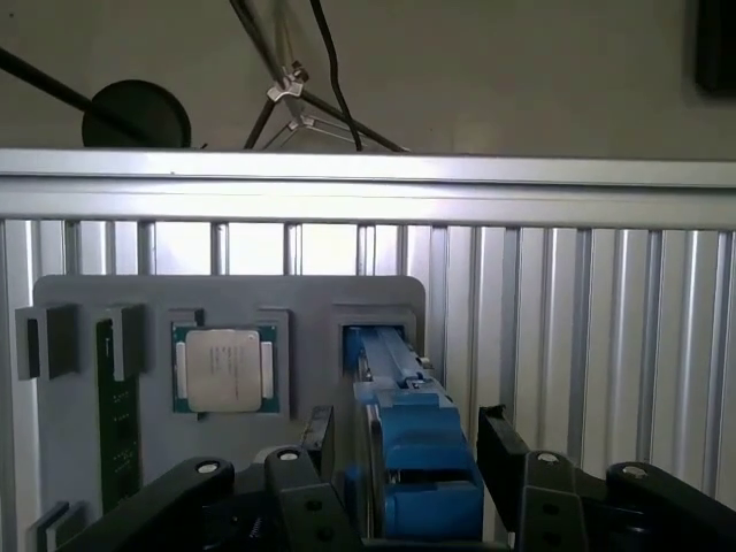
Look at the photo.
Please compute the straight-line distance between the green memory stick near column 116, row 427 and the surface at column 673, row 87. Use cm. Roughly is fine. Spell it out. One hundred thirty-one centimetres
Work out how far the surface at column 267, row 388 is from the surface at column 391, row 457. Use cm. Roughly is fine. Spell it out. Twelve centimetres
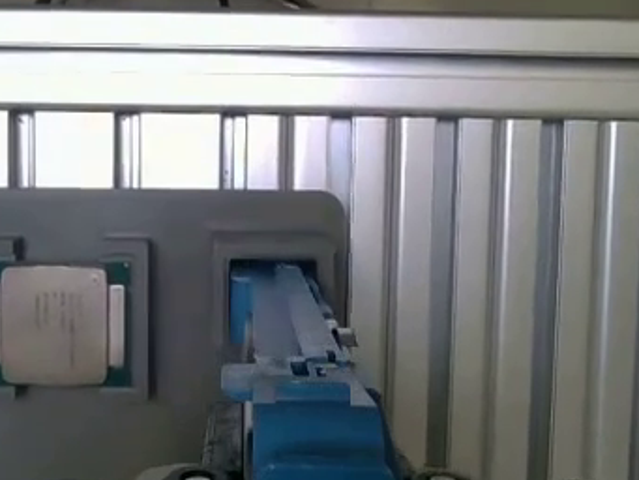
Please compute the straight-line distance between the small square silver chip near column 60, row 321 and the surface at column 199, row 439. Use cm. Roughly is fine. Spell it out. Seven centimetres
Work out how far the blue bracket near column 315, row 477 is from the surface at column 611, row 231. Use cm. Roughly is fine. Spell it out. Twenty-two centimetres
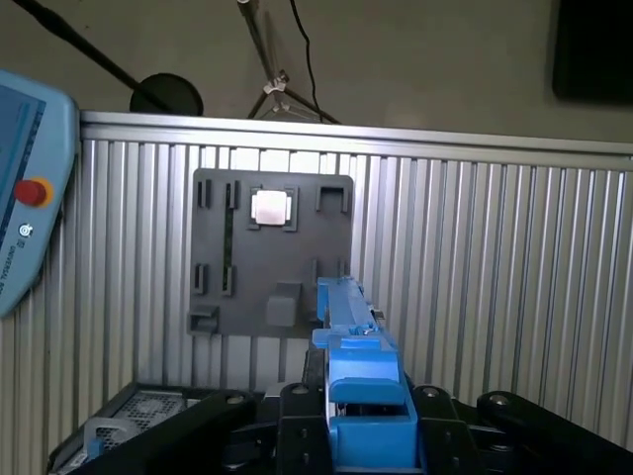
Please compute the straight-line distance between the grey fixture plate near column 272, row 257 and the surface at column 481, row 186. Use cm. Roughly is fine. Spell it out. Twenty-nine centimetres
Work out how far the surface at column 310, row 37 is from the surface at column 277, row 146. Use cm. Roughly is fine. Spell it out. Ninety-eight centimetres
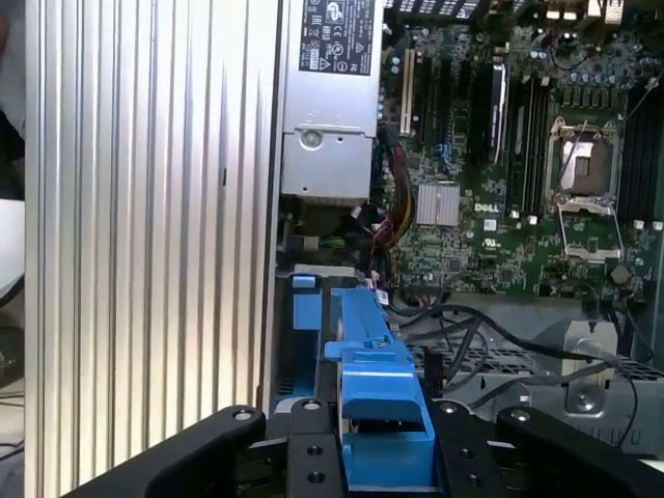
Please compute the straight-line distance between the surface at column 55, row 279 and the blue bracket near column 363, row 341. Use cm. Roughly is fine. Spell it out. Forty-eight centimetres
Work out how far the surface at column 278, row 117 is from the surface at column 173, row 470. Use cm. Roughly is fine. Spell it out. Twenty-five centimetres
